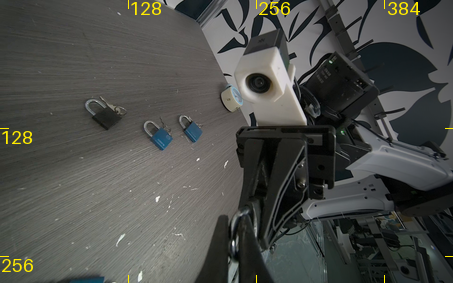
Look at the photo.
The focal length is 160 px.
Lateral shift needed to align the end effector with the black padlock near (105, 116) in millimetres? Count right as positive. -214
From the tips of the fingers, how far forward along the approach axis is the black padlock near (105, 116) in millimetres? 197
